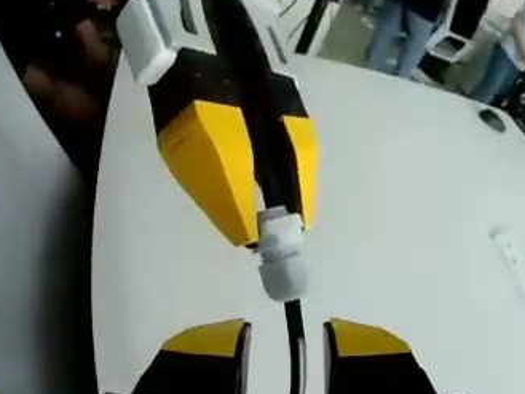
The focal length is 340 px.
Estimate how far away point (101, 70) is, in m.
0.714
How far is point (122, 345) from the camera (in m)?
0.218
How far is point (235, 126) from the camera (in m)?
0.109
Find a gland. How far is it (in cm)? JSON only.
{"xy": [280, 248], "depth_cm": 10.7}
